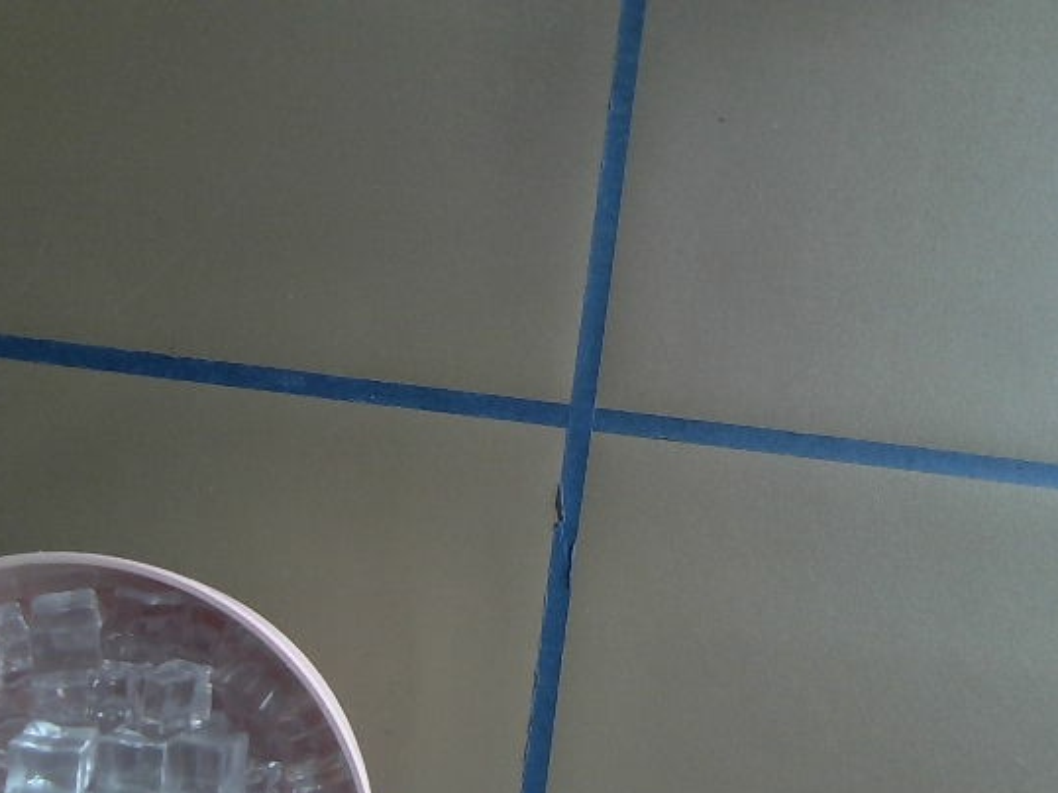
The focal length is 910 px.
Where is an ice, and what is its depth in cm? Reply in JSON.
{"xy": [63, 619], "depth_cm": 32.6}
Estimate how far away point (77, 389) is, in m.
0.38
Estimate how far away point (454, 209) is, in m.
0.38
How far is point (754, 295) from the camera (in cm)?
38.1
